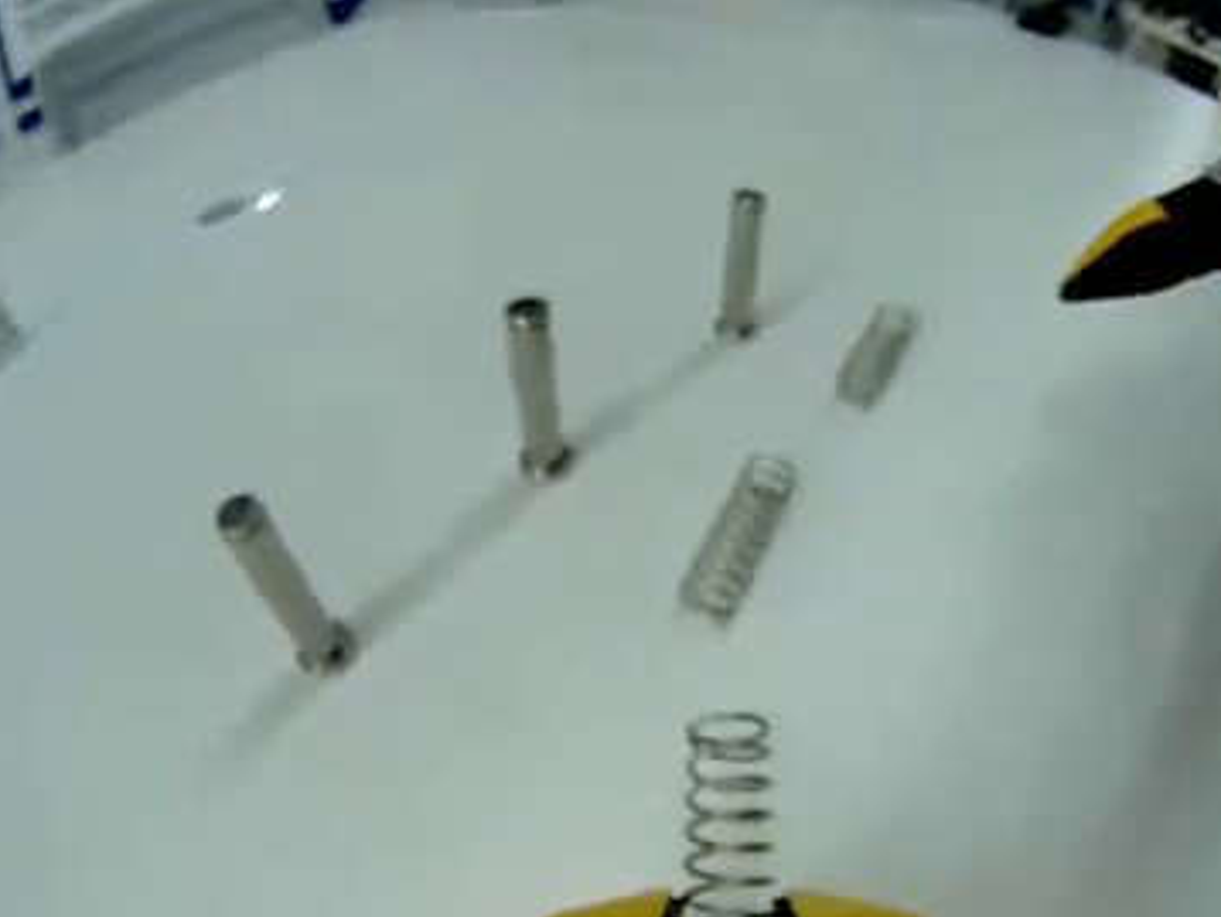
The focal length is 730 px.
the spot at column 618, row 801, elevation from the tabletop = 0 millimeters
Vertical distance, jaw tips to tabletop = 35 millimeters
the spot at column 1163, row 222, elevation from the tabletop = 92 millimeters
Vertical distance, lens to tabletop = 162 millimeters
